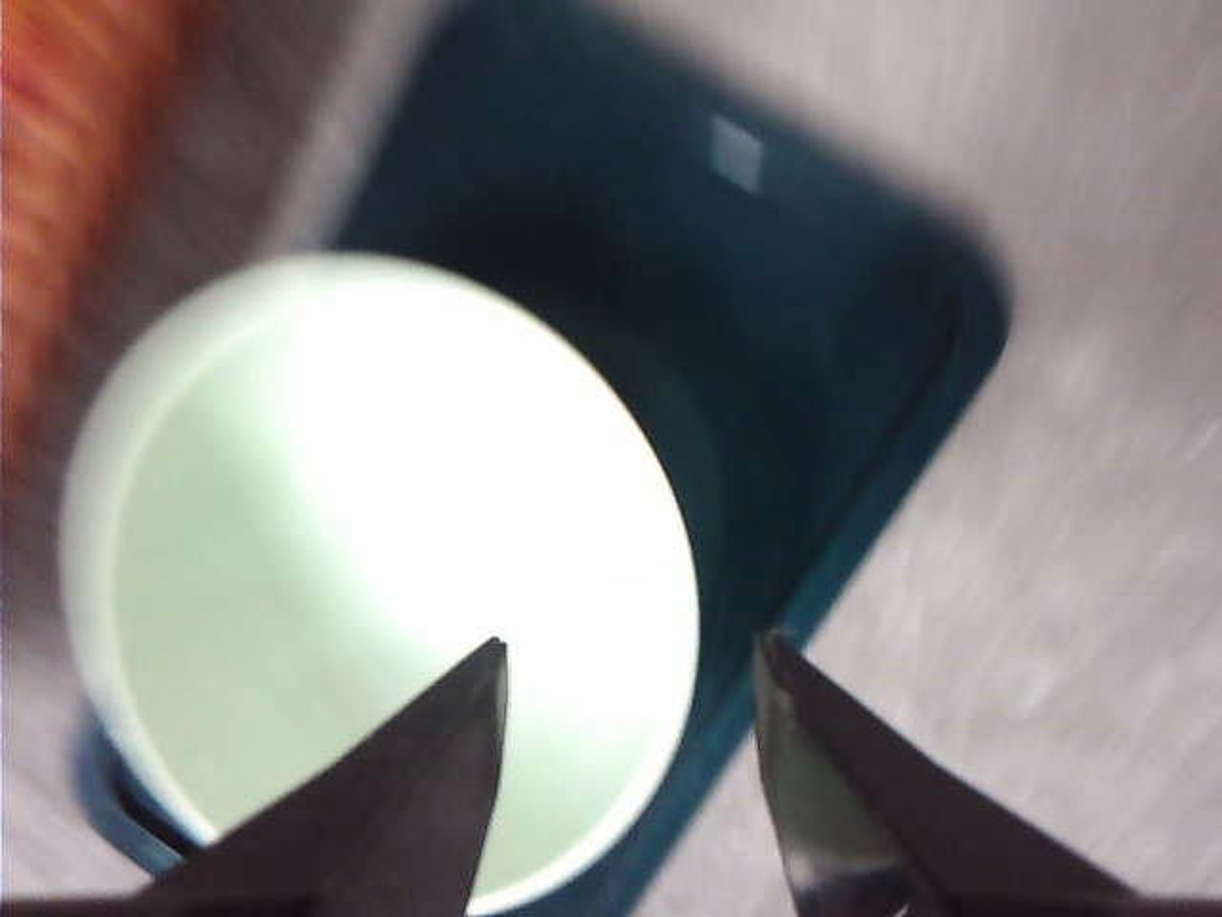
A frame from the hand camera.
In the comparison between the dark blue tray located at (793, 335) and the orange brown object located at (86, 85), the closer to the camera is the orange brown object.
